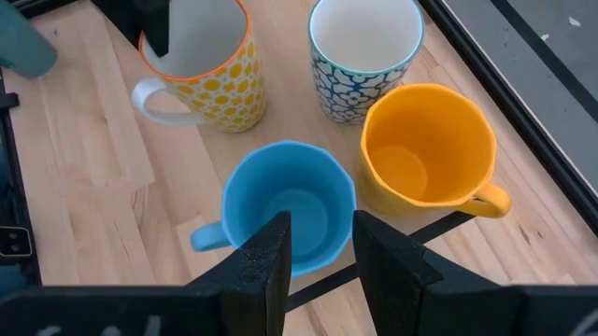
Rotate the picture 270 degrees clockwise. Does the blue-patterned white mug seen at (x=366, y=32) end up above or below the yellow-dotted mug seen at (x=217, y=29)? above
If the left side of the image is trimmed away right up to the gripper, is the blue-patterned white mug seen at (x=366, y=32) removed? no
If the yellow-dotted mug seen at (x=217, y=29) were moved to the opposite side of the gripper, would it then be to the left of the gripper from the camera's view? no
